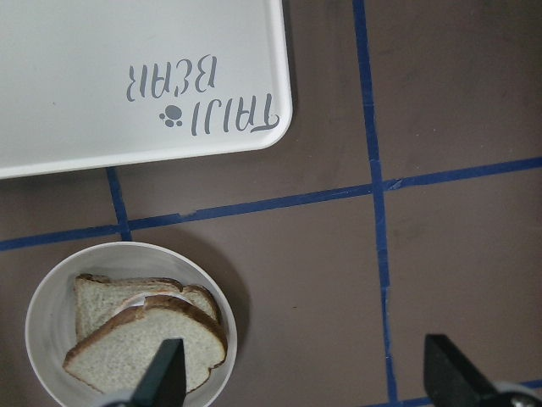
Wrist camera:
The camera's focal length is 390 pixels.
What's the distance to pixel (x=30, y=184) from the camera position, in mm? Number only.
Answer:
365
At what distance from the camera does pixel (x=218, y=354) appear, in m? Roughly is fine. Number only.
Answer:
0.36
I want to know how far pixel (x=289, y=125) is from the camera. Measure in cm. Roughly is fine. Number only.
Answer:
36
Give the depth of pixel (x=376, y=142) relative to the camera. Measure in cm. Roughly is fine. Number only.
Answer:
36
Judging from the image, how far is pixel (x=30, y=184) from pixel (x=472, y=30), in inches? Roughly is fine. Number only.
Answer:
17
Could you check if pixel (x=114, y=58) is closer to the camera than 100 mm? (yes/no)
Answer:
No
